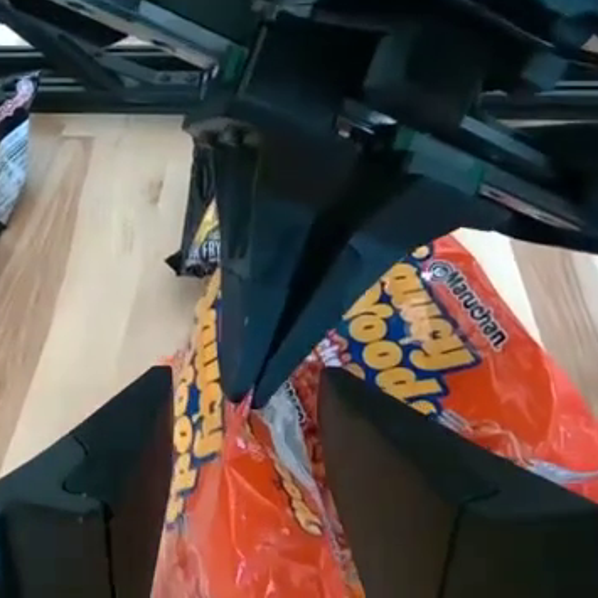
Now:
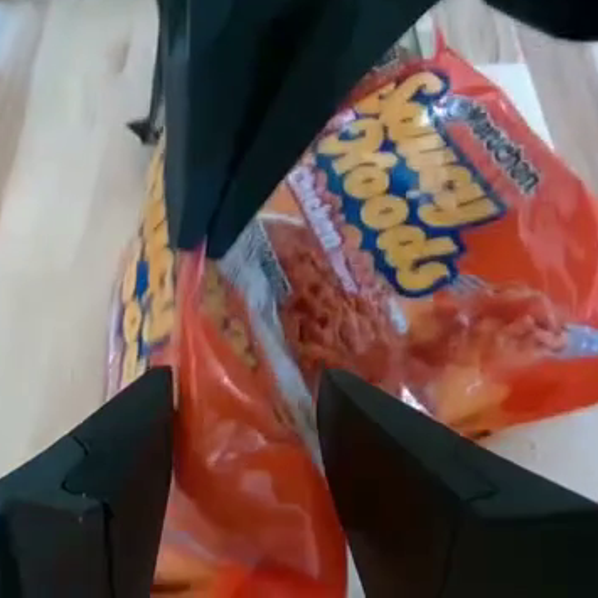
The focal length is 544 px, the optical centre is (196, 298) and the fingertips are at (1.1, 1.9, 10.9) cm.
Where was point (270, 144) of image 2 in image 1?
[309, 324]
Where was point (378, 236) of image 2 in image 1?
[377, 375]
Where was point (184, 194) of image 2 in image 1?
[241, 358]
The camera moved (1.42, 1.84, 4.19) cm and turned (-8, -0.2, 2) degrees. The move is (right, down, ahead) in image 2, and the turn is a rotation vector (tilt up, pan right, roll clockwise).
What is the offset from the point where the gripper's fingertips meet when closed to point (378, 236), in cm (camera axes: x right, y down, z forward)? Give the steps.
Same point in image 1: (377, 375)
Lens distortion: small
With the camera's turn undone = (377, 375) rotated by (8, 0.2, -2) degrees = (379, 292)
Parallax in y = 292 - 236 = 56 px
Pixels from centre = 292 - 298 = -6 px
Depth = (focal length * move down - pixels from centre * move ahead) / parallax = (544 * 1.84 - (-6) * 4.19) / 56 = (1000.96 - (-25.14)) / 56 = 1026.1 / 56 = 18.3 cm
Right of the camera = (x - centre x) * depth / focal length = (378 - 196) * 18.3 / 544 = 6.1 cm
Down from the camera = (y - centre y) * depth / focal length = (236 - 298) * 18.3 / 544 = -2.1 cm
Offset = (right, down, depth) - fingertips = (6.1, -2.1, 18.3) - (1.1, 1.9, 10.9) = (5.0, -4.0, 7.4) cm
Would the fingertips close on that exact spot? no
